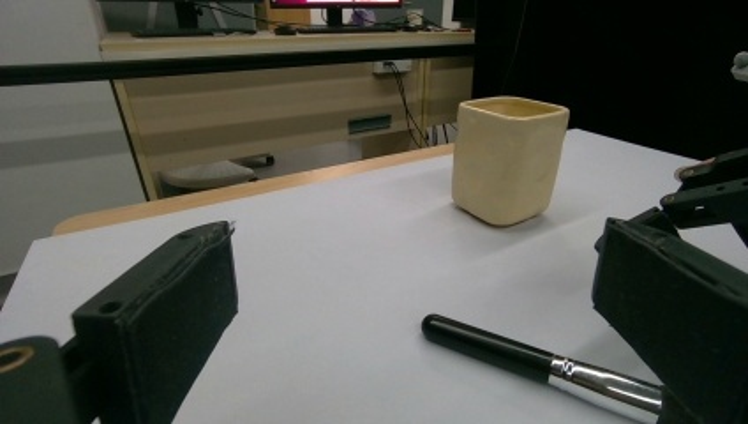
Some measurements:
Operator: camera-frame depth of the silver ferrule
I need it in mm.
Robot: About 199 mm.
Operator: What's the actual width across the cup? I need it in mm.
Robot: About 99 mm.
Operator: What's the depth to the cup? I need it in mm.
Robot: About 328 mm.
